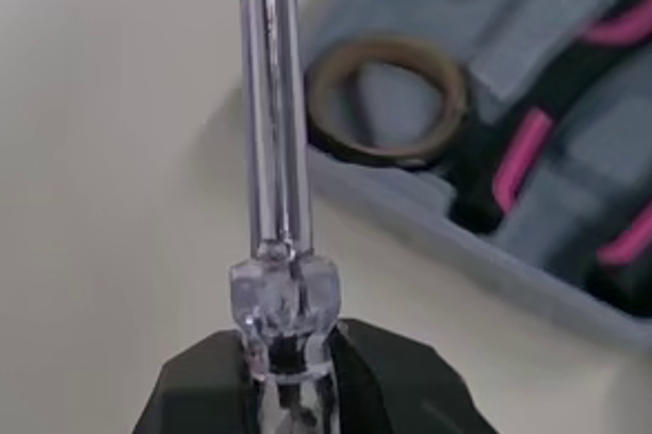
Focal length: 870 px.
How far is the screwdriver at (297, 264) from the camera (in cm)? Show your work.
Real size ≈ 1.1 cm
Edges: (234, 268), (333, 263)
Size in pixels = √((333 - 234)² + (268 - 263)²) = 99 px
Distance from the camera = focal length · real size / size in pixels = 870 · 1.1 / 99 = 9.7 cm
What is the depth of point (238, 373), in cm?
8.8
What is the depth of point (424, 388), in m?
0.079
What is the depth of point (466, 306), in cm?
21.2
